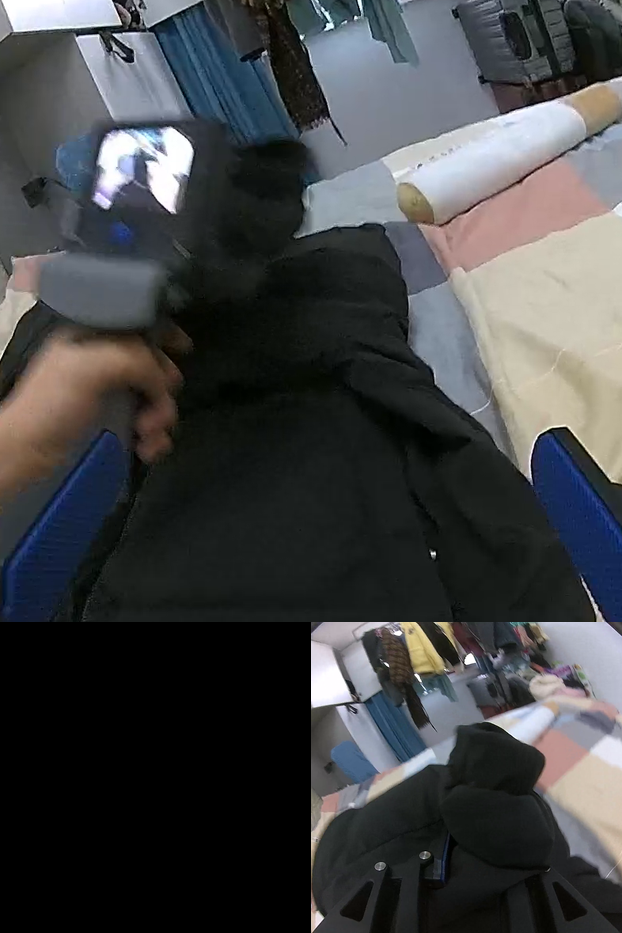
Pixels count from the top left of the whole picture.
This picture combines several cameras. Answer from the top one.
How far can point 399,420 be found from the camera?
11.63 inches

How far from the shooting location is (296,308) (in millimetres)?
386

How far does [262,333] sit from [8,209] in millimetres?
1546

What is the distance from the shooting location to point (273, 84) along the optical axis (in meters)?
2.134

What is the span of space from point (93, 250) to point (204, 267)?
0.064 meters

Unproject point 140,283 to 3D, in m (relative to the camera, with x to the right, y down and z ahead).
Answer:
(-0.077, -0.012, 0.213)

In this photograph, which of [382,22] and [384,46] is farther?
[384,46]

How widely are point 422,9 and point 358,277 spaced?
219.0cm

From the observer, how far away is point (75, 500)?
3.41 inches

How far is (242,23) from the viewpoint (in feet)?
5.050

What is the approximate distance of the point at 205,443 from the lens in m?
0.344

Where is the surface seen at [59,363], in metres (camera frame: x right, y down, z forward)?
(-0.127, 0.028, 0.223)

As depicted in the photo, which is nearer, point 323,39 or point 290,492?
point 290,492

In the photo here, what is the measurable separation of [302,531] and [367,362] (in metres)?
0.127

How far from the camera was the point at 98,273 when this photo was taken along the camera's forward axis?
21.7 cm

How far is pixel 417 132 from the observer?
91.72 inches

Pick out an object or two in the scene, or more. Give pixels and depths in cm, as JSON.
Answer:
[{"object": "large black padded jacket", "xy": [316, 544], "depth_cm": 23.9}, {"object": "grey suitcase", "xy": [514, 30], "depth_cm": 151.8}, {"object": "blue curtain", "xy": [214, 85], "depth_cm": 211.6}]

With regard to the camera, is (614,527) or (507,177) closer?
(614,527)
